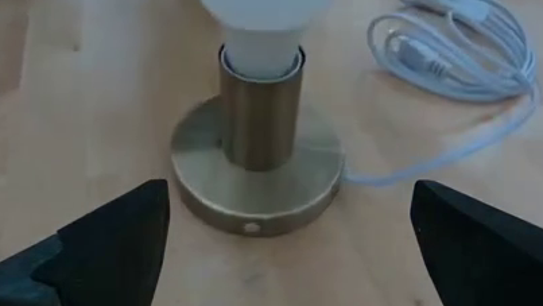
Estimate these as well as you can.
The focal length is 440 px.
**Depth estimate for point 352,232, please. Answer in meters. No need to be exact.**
Approximately 0.24 meters.

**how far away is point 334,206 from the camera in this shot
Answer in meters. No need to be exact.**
Approximately 0.24 meters.

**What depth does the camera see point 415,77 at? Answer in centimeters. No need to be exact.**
Approximately 32 centimeters.

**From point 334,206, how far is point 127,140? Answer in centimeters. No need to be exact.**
Approximately 13 centimeters.

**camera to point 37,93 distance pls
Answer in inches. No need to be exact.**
Approximately 11 inches.

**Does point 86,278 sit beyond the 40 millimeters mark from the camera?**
Yes.

